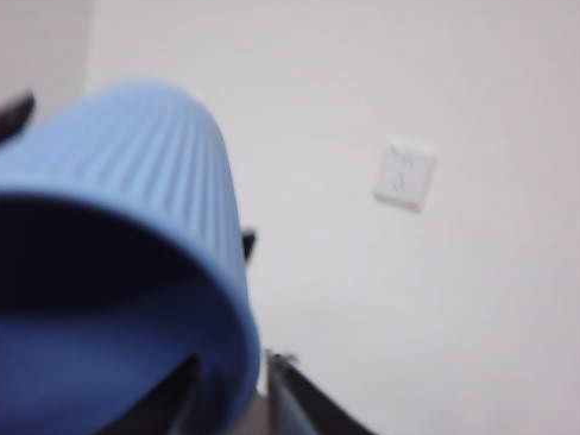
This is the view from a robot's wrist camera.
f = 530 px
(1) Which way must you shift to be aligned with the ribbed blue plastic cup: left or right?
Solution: left
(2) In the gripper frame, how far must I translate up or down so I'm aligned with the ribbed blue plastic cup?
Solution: up by 0.6 centimeters
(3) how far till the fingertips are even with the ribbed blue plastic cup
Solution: 3.4 centimeters
